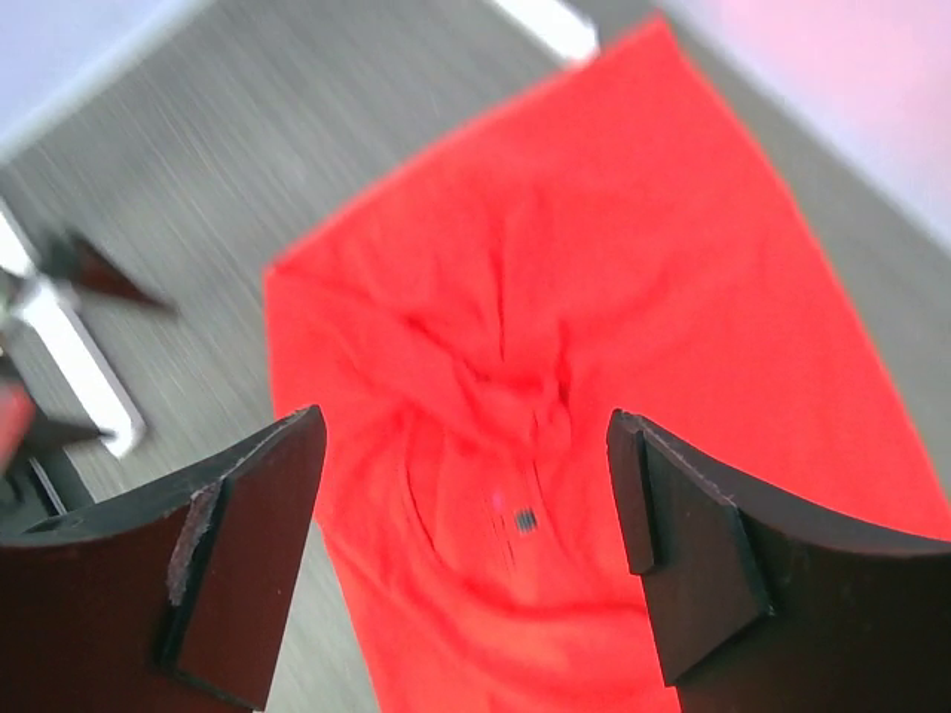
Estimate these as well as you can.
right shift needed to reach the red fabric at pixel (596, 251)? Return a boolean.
true
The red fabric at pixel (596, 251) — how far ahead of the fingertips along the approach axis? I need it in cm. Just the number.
30.6
